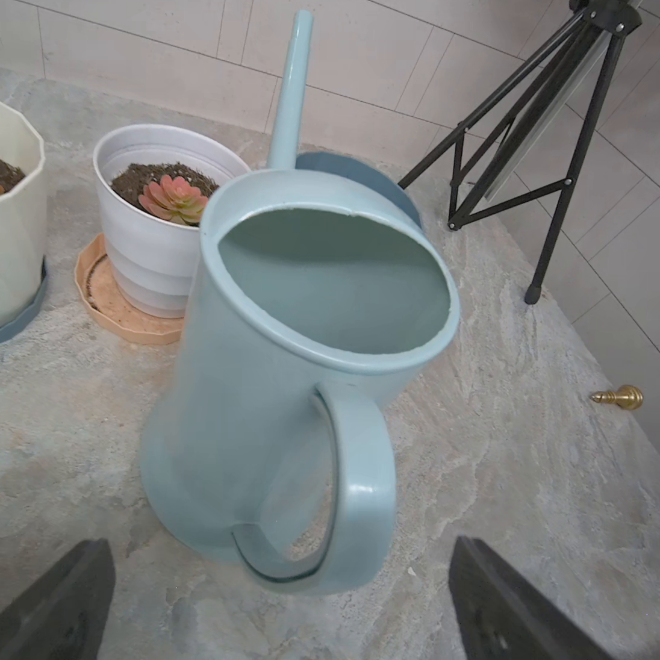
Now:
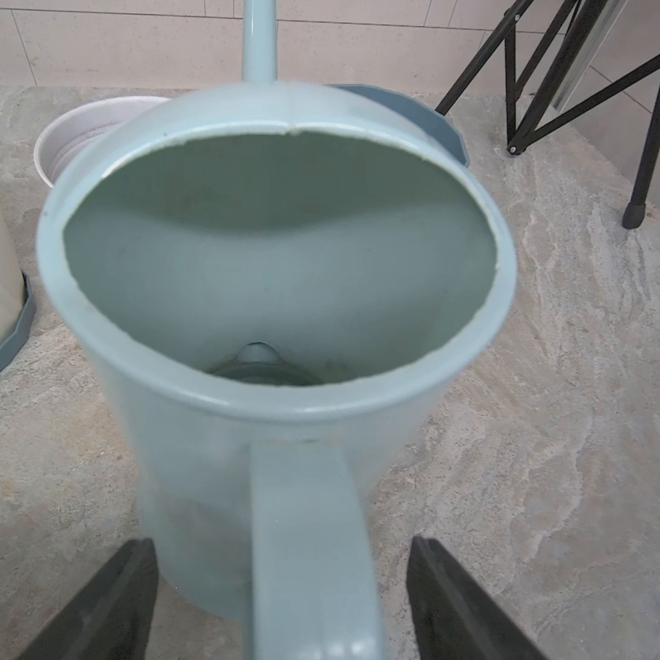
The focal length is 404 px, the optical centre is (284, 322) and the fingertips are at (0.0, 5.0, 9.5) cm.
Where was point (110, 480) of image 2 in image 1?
[112, 442]
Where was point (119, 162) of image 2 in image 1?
[250, 206]
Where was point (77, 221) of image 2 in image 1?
[221, 241]
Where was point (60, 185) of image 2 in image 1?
[213, 213]
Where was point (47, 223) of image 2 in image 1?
[208, 239]
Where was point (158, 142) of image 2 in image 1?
[278, 205]
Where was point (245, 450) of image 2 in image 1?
[313, 387]
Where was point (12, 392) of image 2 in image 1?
[24, 357]
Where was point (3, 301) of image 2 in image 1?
[33, 276]
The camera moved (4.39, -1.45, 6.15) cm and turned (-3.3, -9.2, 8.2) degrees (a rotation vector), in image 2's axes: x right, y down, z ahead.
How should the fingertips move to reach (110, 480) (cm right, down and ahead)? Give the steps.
In image 1: (112, 442)
Lens distortion: small
Corrected for the turn = (112, 442) rotated by (3.3, 9.2, -8.2) degrees = (202, 429)
Shift in x = 202 - 110 = 92 px
Pixels from centre = 202 - 284 = -82 px
Depth = (focal length · move right - pixels from centre · move ahead) / shift = (404 · 4.39 - (-82) · 6.15) / 92 = (1773.56 - (-504.3)) / 92 = 2277.86 / 92 = 24.8 cm
Right of the camera ≈ -10.6 cm
Down from the camera ≈ 9.0 cm
Offset = (right, down, depth) - fingertips = (-10.6, 9.0, 24.8) - (0.0, 5.0, 9.5) = (-10.6, 4.0, 15.3) cm
Between the fingers? no
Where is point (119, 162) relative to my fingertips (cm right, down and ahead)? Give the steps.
In image 1: (250, 206)
Lens distortion: small
Corrected for the turn = (250, 206) rotated by (3.3, 9.2, -8.2) degrees = (297, 182)
Shift in x = 297 - 119 = 178 px
Pixels from centre = 297 - 284 = 13 px
Depth = (focal length · move right - pixels from centre · move ahead) / shift = (404 · 4.39 - 13 · 6.15) / 178 = (1773.56 - 79.95) / 178 = 1693.61 / 178 = 9.5 cm
Right of the camera ≈ -3.9 cm
Down from the camera ≈ -3.5 cm
Offset = (right, down, depth) - fingertips = (-3.9, -3.5, 9.5) - (0.0, 5.0, 9.5) = (-3.9, -8.5, 0.0) cm
Between the fingers? no
